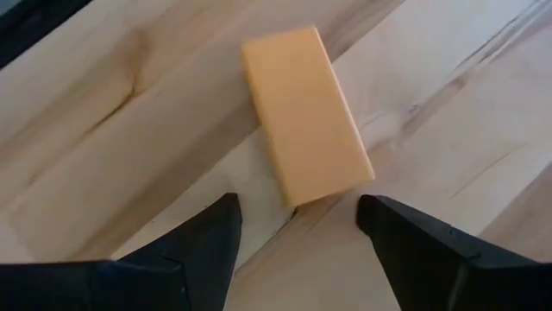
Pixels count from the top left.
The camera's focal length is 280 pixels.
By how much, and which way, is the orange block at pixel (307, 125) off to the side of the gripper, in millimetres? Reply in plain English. 3 mm to the left, more or less.
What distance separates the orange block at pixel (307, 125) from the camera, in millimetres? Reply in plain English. Maybe 81 mm.
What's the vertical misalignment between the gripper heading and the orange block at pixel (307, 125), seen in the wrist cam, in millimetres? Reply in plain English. Roughly 36 mm up.
